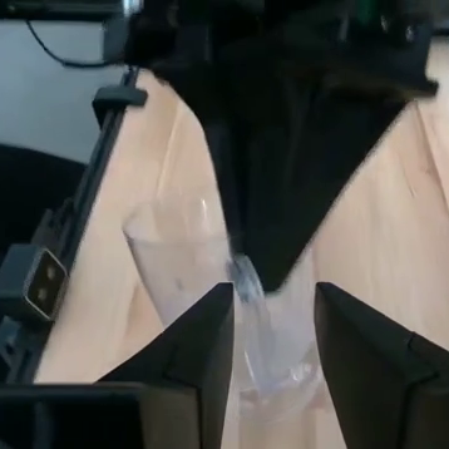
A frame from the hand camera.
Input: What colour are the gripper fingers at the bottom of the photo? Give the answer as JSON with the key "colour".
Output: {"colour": "black"}
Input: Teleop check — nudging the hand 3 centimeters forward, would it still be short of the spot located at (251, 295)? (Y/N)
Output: N.
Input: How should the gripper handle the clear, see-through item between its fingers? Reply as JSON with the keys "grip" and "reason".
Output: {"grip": "gentle", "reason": "It looks thin-walled and could be crushed or cracked by a hard squeeze."}
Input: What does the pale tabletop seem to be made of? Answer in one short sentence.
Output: It seems to be made of light wood.
